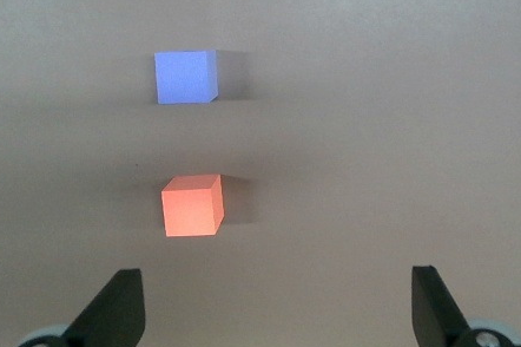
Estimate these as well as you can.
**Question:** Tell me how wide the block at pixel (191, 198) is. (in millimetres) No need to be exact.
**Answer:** roughly 72 millimetres

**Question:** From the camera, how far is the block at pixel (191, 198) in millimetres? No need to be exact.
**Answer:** roughly 555 millimetres

